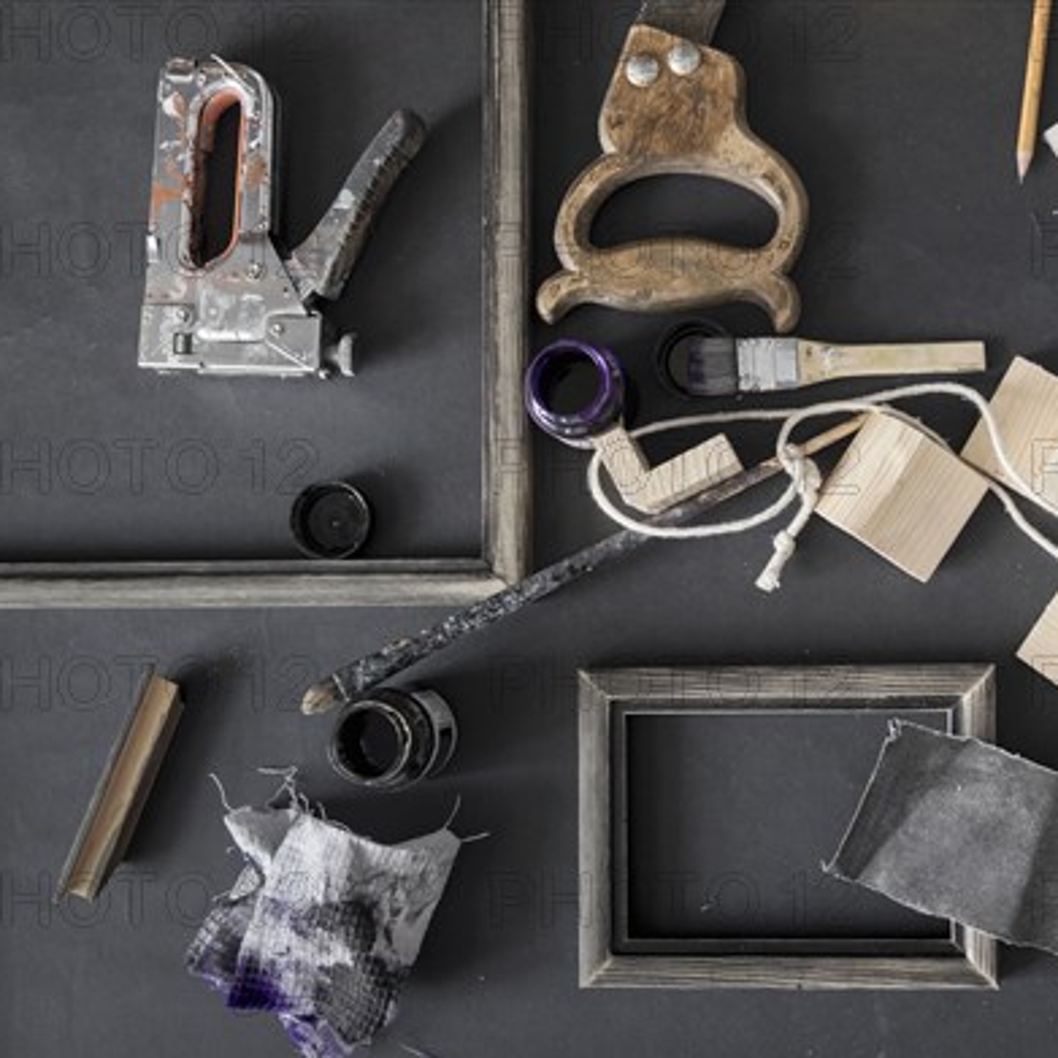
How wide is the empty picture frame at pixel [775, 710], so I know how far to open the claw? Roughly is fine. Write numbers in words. twenty centimetres
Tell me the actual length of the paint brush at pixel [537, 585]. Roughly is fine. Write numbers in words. twenty-nine centimetres
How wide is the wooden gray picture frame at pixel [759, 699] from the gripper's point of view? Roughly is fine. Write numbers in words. twenty centimetres
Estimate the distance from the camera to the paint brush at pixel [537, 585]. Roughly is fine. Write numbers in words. ninety-six centimetres
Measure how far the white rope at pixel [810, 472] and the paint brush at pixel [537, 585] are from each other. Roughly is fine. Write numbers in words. fourteen centimetres
